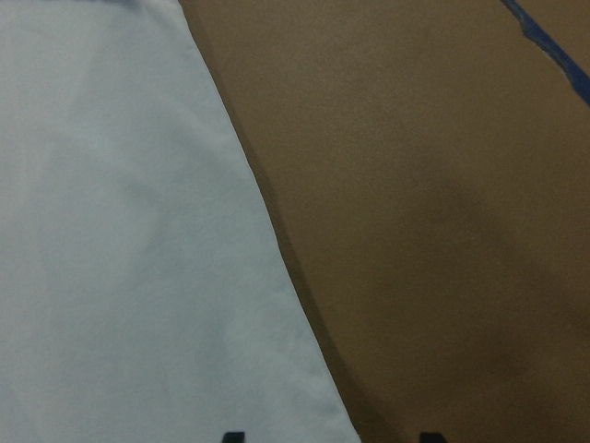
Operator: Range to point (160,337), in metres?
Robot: 0.225 metres
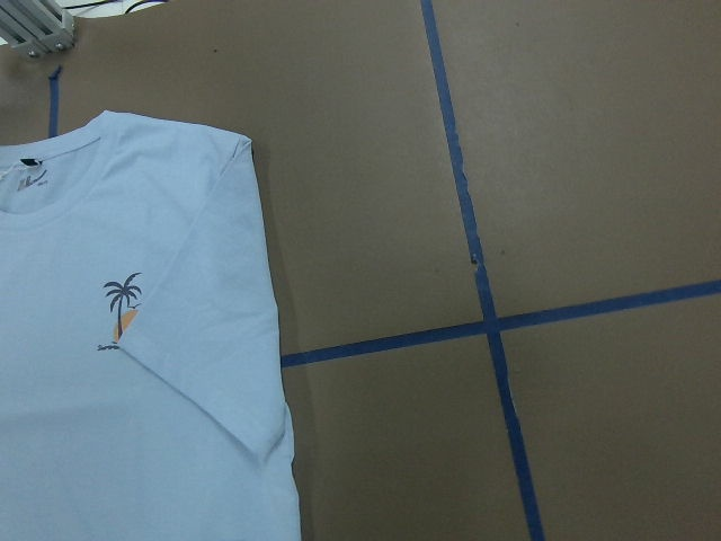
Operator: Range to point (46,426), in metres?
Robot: 0.460 metres
